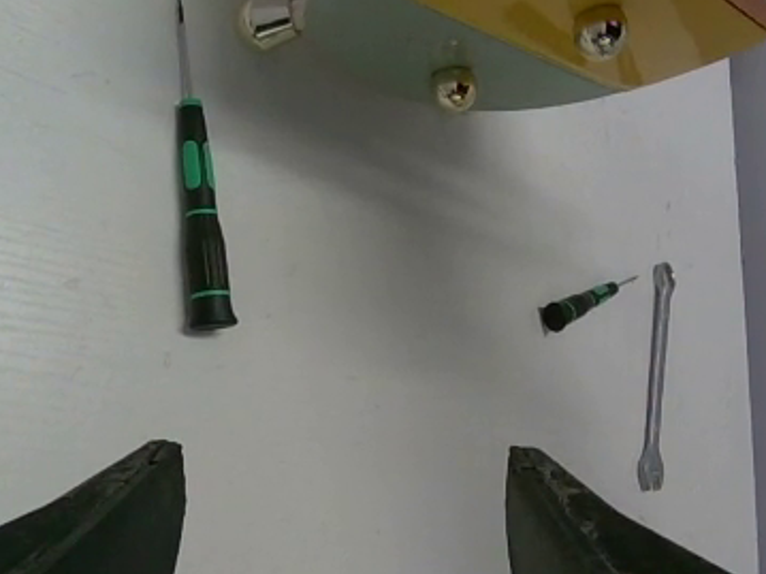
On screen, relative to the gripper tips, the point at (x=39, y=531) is lower.
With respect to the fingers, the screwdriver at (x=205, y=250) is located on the left.
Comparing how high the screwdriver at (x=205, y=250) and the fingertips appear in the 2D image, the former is higher.
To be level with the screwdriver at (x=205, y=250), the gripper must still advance 17.4cm.
